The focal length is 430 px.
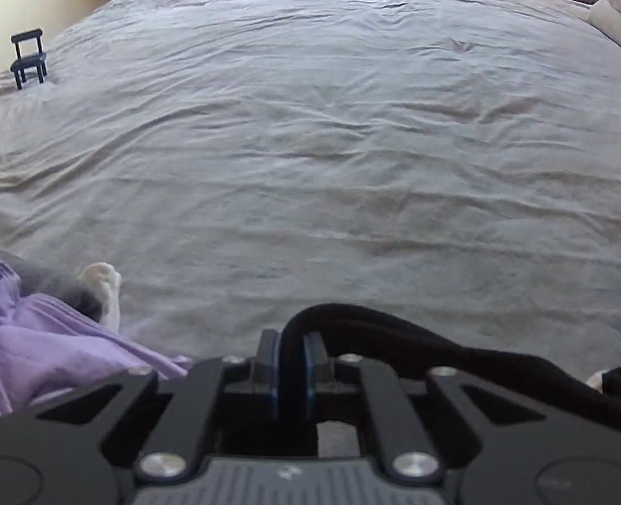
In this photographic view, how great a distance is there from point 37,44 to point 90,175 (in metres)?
0.566

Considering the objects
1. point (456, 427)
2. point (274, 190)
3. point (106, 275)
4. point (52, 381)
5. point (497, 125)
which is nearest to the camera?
point (456, 427)

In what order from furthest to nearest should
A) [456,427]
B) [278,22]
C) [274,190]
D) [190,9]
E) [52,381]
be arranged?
[190,9] → [278,22] → [274,190] → [52,381] → [456,427]

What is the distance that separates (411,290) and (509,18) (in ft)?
2.805

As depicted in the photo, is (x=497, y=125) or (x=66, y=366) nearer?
(x=66, y=366)

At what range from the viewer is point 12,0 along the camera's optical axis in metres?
1.256

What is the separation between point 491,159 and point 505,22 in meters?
0.606

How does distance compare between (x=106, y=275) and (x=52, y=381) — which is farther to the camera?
(x=106, y=275)

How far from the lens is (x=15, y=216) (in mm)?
368

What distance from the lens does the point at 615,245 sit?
11.94 inches

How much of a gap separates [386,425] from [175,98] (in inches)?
21.74

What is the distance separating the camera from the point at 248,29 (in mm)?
759

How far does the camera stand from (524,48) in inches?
25.60

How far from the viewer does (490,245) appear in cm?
31.2

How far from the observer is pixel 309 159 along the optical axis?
0.404 m

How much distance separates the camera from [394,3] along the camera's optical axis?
2.890 ft

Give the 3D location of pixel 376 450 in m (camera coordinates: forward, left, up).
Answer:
(0.066, -0.011, -0.033)

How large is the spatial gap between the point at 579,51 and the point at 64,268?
91.6 cm

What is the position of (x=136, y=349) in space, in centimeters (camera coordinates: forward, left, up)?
(22.0, 9.5, -5.4)

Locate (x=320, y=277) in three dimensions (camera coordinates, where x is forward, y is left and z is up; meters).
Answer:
(0.300, -0.007, -0.017)

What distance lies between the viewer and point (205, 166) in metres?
0.405

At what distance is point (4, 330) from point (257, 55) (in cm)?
58.5

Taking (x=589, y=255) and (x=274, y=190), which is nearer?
(x=589, y=255)
